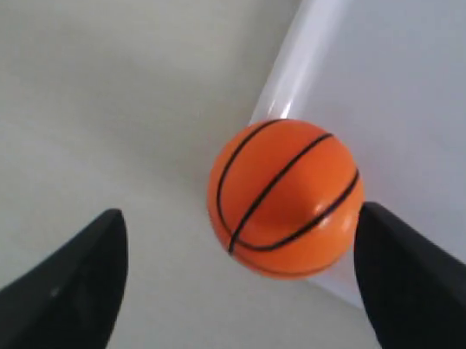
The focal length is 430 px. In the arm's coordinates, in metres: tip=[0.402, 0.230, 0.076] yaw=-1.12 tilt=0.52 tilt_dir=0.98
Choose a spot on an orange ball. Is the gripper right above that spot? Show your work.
Orange ball: pixel (285, 197)
Where the gripper would land: (262, 231)
Gap right in the image ≈ 0.007 m
Gap up in the image ≈ 0.011 m
Image right, in the arm's axes = (cos(yaw), sin(yaw)) = (cos(-1.12), sin(-1.12)) = (0.436, -0.900)
Image up, in the arm's axes = (-sin(yaw), cos(yaw)) = (0.900, 0.436)
Move = gap right × image right + gap up × image up = 0.007 × (0.436, -0.900) + 0.011 × (0.900, 0.436) = (0.013, -0.002) m
Goal = tip + move = (0.402, 0.230) + (0.013, -0.002) = (0.415, 0.228) m
Length of the move = √(0.013² + (-0.002)²) = 0.013 m
Lined up (within 0.02 m)? 0.013 < 0.02, so yes
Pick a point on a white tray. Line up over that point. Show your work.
White tray: pixel (449, 106)
Where the gripper would land: (262, 231)
Gap right in the image ≈ 0.068 m
Gap up in the image ≈ 0.048 m
Image right, in the arm's axes = (cos(yaw), sin(yaw)) = (cos(-1.12), sin(-1.12)) = (0.436, -0.900)
Image up, in the arm's axes = (-sin(yaw), cos(yaw)) = (0.900, 0.436)
Move = gap right × image right + gap up × image up = 0.068 × (0.436, -0.900) + 0.048 × (0.900, 0.436) = (0.073, -0.040) m
Goal = tip + move = (0.402, 0.230) + (0.073, -0.040) = (0.475, 0.190) m
Length of the move = √(0.073² + (-0.040)²) = 0.083 m
Lined up to begin with (within 0.02 m)? 0.083 ≥ 0.02, so no
